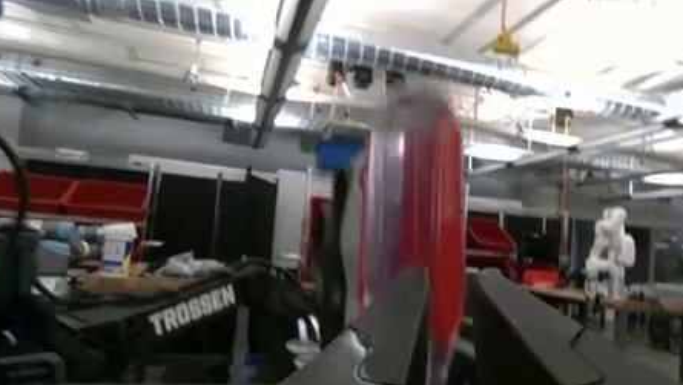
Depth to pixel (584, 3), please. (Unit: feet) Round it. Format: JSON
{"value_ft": 11}
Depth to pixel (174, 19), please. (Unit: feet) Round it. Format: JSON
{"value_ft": 12}
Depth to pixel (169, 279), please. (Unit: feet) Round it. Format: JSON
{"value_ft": 7}
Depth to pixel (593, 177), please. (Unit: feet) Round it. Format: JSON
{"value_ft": 17}
